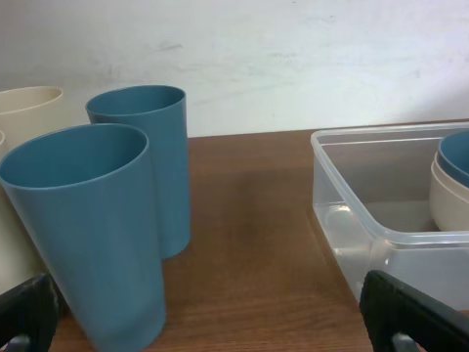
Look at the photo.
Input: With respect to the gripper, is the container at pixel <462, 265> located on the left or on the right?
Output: Right
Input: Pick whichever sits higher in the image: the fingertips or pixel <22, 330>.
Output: The fingertips
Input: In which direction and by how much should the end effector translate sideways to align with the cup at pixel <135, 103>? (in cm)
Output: 8 centimeters left
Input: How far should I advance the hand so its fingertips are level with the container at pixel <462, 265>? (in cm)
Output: 11 centimeters
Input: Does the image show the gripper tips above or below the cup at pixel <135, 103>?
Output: Below
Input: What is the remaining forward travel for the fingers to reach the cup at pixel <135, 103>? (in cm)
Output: 27 centimeters
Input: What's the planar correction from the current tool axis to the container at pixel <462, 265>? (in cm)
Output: 18 centimeters right; 9 centimeters down
